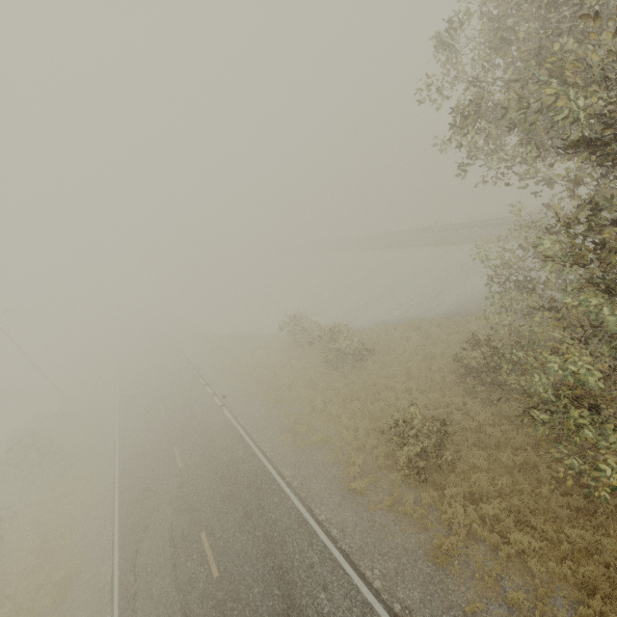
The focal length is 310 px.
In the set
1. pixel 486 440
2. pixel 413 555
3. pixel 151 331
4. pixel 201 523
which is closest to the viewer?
pixel 413 555

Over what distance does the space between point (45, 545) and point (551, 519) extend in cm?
2254

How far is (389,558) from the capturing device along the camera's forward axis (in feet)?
32.0

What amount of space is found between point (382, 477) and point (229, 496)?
23.1ft

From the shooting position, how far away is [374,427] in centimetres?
1446

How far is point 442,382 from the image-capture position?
15789mm

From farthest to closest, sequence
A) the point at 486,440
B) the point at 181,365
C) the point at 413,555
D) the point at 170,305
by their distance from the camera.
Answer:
1. the point at 170,305
2. the point at 181,365
3. the point at 486,440
4. the point at 413,555

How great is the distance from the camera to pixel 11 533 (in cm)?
1864

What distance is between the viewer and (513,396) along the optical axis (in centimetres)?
1279

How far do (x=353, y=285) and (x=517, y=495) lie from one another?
26845 millimetres

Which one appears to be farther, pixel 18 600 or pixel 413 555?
pixel 18 600

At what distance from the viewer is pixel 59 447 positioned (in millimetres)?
23359

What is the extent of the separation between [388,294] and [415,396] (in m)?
14.8

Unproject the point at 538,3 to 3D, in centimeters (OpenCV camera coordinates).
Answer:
(572, -758, 767)

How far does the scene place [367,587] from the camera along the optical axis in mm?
9188

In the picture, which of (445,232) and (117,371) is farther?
(117,371)

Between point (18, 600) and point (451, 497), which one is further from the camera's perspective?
point (18, 600)

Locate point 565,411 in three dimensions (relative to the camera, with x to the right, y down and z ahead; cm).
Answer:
(608, 243, 730)

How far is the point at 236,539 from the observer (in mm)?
12070

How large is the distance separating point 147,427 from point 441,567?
69.0ft
